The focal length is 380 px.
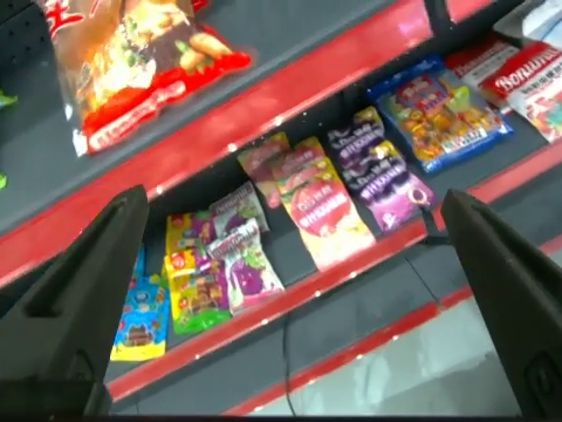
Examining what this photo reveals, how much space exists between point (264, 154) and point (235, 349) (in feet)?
1.796

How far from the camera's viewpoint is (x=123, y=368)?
69.5 cm

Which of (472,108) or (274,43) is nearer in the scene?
(274,43)

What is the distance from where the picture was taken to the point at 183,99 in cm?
35.6

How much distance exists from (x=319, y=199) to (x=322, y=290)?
0.165 meters

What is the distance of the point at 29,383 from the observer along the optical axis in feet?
0.204

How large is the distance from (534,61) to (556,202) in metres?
0.466

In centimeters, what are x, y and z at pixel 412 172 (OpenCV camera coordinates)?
(23.7, -6.8, 70.8)

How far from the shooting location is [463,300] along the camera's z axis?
1.035 m

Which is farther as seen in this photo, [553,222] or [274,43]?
[553,222]

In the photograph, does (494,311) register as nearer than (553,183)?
Yes

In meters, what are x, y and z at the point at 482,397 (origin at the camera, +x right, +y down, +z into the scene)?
(0.486, 0.450, 0.940)

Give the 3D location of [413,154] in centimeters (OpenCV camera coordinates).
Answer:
(24.2, -10.3, 71.8)

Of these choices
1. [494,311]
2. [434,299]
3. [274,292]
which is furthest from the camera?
[434,299]

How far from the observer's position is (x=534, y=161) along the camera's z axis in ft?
2.224

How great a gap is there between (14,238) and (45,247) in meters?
0.027

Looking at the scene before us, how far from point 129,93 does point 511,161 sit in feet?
2.048

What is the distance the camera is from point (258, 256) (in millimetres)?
706

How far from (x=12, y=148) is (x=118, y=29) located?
0.209 m

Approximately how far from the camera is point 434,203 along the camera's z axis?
67.6 cm

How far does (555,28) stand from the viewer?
28.36 inches

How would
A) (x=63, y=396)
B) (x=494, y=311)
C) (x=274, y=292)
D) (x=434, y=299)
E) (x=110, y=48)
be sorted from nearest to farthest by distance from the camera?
(x=63, y=396) → (x=494, y=311) → (x=110, y=48) → (x=274, y=292) → (x=434, y=299)

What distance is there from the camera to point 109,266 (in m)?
0.093
